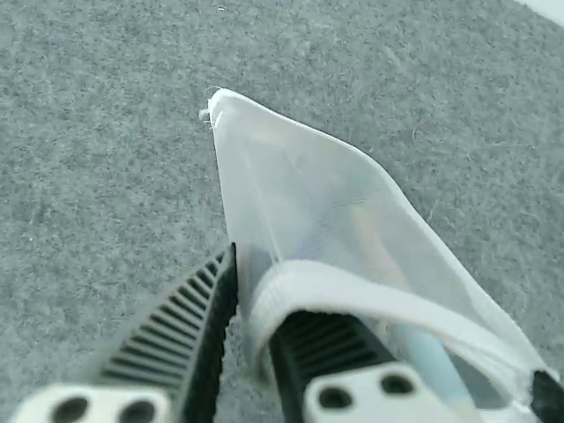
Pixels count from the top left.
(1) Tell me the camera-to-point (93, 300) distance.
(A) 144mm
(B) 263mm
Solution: (B) 263mm
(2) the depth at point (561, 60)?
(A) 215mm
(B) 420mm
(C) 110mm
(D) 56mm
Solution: (B) 420mm
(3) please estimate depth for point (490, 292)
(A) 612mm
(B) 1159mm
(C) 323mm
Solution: (C) 323mm
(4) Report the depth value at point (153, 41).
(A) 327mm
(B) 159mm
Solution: (A) 327mm
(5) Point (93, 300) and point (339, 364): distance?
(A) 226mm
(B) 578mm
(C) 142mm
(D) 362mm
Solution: (A) 226mm
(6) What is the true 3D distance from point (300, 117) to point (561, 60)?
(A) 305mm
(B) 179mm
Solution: (A) 305mm
